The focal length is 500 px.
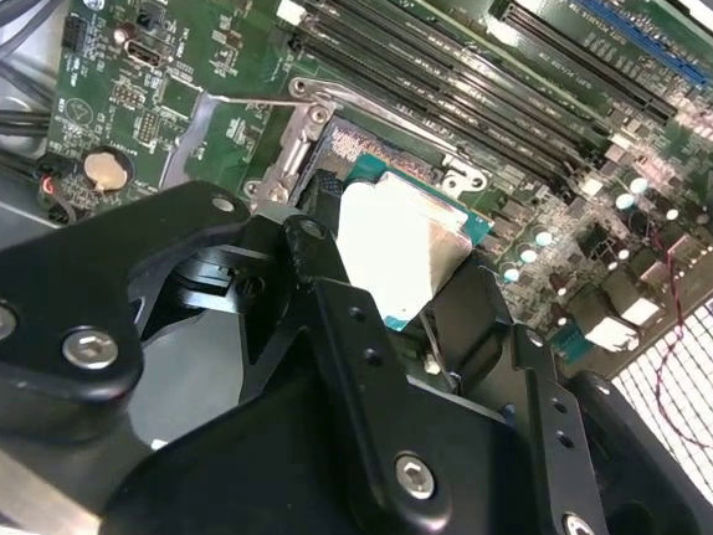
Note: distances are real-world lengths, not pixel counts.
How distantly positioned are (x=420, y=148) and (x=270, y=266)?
14.2cm

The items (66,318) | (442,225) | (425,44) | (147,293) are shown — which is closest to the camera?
(66,318)

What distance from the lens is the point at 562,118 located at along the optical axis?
21.8 cm

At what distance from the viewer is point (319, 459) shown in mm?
66

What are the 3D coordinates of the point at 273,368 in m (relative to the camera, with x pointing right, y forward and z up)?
(-0.016, 0.095, -0.019)

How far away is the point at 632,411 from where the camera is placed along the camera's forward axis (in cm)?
10.6

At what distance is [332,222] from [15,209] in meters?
0.206

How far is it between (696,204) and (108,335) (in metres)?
0.269

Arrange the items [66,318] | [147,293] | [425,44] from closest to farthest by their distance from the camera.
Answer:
1. [66,318]
2. [147,293]
3. [425,44]

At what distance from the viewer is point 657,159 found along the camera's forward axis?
228mm

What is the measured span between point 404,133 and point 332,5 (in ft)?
0.201

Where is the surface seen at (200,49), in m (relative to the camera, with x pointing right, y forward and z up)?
(-0.066, 0.207, 0.092)

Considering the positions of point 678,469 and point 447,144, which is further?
point 447,144

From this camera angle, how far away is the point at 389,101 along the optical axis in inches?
8.50

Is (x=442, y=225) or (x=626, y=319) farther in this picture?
(x=626, y=319)

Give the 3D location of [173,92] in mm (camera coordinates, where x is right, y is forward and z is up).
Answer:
(-81, 218, 78)

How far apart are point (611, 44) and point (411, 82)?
0.084 metres

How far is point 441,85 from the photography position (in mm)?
211

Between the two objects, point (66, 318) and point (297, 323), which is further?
point (297, 323)

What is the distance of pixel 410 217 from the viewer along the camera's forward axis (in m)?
0.140

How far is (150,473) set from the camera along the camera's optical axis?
0.056 meters

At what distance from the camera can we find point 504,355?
0.114m

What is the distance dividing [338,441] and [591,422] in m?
0.066
